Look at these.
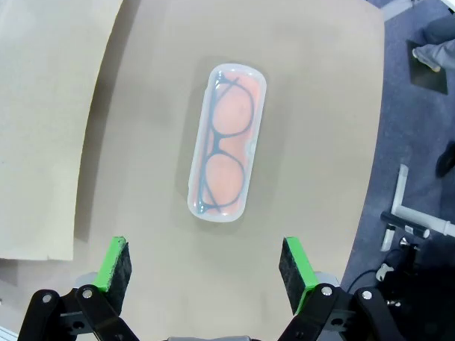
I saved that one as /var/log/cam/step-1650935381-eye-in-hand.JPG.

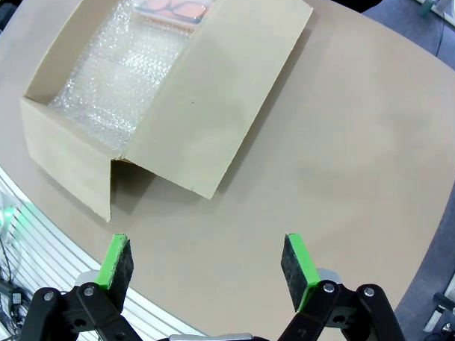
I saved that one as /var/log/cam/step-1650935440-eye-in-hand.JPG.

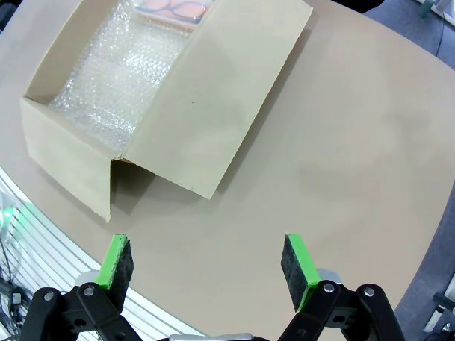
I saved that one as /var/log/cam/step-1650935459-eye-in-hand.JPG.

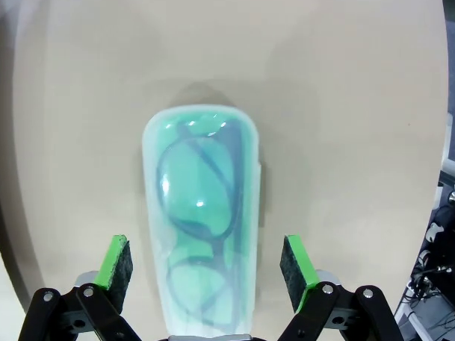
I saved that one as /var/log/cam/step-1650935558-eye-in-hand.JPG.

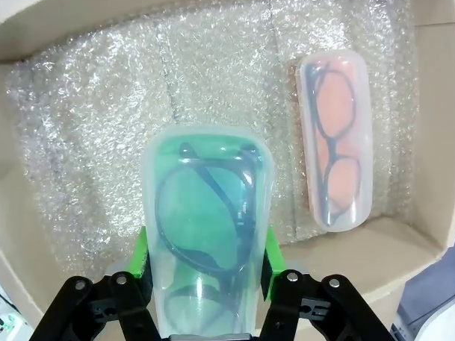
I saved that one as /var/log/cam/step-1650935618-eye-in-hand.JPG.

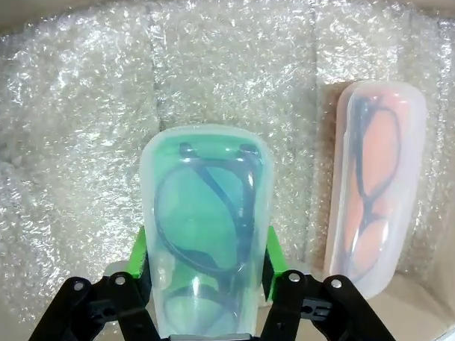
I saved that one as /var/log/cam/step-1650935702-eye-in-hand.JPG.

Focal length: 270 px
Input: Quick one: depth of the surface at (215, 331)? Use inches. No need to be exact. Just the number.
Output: 5
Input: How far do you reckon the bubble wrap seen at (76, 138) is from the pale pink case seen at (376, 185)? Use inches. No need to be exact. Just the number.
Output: 7
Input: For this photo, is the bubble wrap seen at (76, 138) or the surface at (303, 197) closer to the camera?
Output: bubble wrap seen at (76, 138)
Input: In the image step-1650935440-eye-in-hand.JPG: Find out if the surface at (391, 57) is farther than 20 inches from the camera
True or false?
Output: False
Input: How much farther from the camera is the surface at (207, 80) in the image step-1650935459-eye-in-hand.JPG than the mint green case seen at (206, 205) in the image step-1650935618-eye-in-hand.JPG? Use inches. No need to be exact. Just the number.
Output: 8
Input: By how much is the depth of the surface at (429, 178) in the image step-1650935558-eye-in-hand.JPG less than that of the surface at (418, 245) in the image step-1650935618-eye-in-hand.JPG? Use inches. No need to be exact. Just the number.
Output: 2
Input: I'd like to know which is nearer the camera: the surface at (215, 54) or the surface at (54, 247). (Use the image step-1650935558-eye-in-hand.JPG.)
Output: surface at (215, 54)
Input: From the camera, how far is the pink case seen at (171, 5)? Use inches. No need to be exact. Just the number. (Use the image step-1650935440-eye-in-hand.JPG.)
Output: 16
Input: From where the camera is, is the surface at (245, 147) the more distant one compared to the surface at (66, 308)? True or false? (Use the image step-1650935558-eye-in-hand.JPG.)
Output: True
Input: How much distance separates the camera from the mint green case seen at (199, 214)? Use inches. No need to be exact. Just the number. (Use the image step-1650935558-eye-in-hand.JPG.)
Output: 6
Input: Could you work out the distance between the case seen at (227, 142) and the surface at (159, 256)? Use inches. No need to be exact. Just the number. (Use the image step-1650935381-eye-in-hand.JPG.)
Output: 6
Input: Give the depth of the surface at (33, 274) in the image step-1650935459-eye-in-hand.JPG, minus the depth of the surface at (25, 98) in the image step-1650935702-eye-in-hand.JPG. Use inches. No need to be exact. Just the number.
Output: 19
